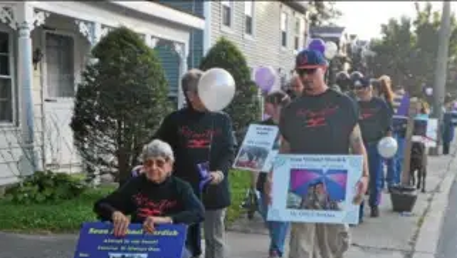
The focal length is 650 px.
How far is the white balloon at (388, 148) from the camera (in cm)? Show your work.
Edge pixels: (387, 136), (387, 159)
Actual span ≈ 30.1 cm
Span in the image = 159 - 136 = 23 px
Distance = focal length × actual span / span in the image = 650 × 30.1 / 23 = 850.7 cm
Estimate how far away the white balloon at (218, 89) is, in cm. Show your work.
Edge pixels: (216, 67), (216, 112)
Actual span ≈ 31.3 cm
Span in the image = 112 - 67 = 45 px
Distance = focal length × actual span / span in the image = 650 × 31.3 / 45 = 452.1 cm
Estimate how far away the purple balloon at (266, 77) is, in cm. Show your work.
Edge pixels: (265, 65), (265, 92)
Actual span ≈ 36.6 cm
Span in the image = 92 - 65 = 27 px
Distance = focal length × actual span / span in the image = 650 × 36.6 / 27 = 881.1 cm
